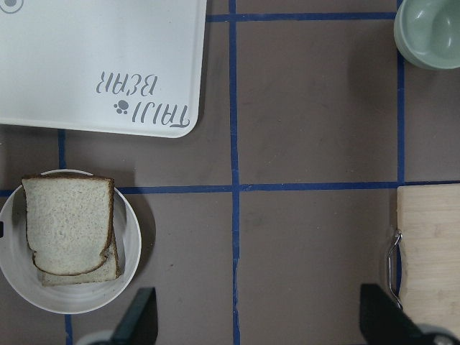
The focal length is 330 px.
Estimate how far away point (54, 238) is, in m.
0.437
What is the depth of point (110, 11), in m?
0.462
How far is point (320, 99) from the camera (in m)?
0.471
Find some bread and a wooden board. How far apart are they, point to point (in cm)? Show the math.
Bread: at (69, 217), depth ~ 43.5 cm
Wooden board: at (428, 208), depth ~ 46.4 cm
Difference across the image ~ 48.5 cm
Depth difference = 46.4 - 43.5 = 2.9 cm
Total distance = sqrt(difference across the image**2 + depth difference**2) = sqrt(48.5**2 + 2.9**2) = 48.6 cm
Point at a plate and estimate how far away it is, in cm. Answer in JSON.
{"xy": [77, 298], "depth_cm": 47.5}
